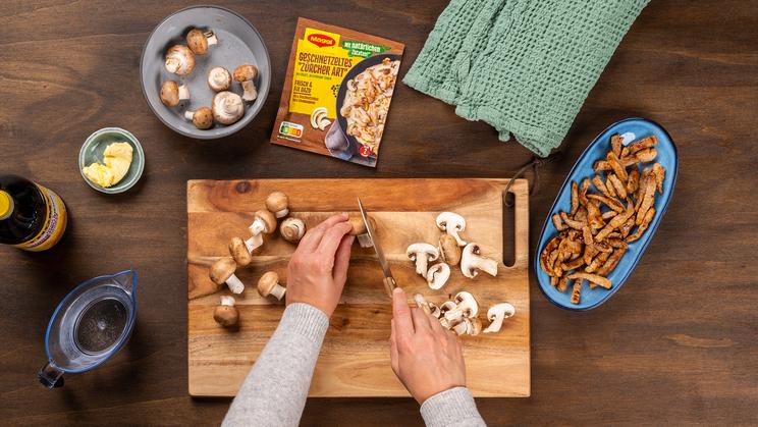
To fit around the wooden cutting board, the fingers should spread 0.231 metres.
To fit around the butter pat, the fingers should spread 0.036 metres.
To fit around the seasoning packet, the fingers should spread 0.119 metres.
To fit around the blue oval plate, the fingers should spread 0.108 metres.
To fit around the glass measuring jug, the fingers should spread 0.081 metres.
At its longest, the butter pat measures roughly 0.057 metres.
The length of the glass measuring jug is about 0.157 metres.
